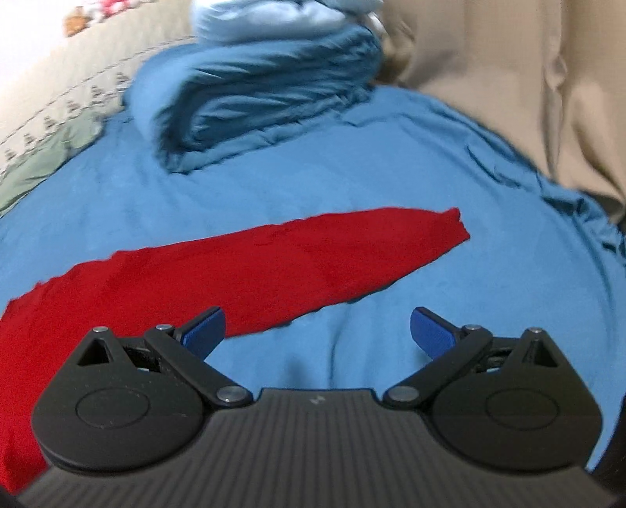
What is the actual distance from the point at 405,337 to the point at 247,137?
0.40 m

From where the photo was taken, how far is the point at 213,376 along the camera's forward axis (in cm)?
6.4

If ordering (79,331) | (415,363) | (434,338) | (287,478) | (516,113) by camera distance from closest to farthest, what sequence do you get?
(287,478) → (434,338) → (415,363) → (79,331) → (516,113)

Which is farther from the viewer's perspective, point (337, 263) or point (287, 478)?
point (337, 263)

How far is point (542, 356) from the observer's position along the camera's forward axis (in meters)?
0.07

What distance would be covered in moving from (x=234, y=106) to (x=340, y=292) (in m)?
0.36

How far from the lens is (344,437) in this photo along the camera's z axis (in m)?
0.04

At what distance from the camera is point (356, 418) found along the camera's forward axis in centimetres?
5.0

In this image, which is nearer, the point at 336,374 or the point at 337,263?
the point at 336,374

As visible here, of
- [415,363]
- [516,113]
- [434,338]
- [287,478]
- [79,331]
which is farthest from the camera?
[516,113]

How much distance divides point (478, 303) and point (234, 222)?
0.894 ft

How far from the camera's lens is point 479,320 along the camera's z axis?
201 millimetres

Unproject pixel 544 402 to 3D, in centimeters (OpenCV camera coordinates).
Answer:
(5.1, 3.5, 4.3)

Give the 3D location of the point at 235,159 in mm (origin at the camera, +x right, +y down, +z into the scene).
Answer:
(-130, -138, 437)

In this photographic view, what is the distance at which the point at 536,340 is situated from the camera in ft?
0.23

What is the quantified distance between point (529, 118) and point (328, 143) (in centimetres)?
33.9

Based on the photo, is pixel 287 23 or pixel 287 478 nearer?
pixel 287 478

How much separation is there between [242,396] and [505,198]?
1.192 ft

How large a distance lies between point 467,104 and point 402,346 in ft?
1.46

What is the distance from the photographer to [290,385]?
19.1 cm

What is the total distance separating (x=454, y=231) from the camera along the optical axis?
0.27 metres

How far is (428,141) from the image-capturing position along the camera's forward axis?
1.364 ft

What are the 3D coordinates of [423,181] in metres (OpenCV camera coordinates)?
(0.136, -0.081, 0.347)
